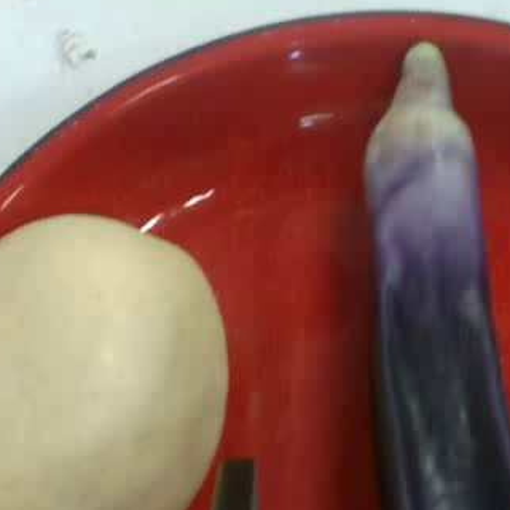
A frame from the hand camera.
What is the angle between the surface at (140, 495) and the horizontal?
about 66 deg
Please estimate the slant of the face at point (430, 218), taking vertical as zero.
about 83 deg
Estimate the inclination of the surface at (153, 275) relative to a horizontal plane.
about 53 deg
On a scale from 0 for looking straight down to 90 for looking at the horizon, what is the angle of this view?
about 26 deg
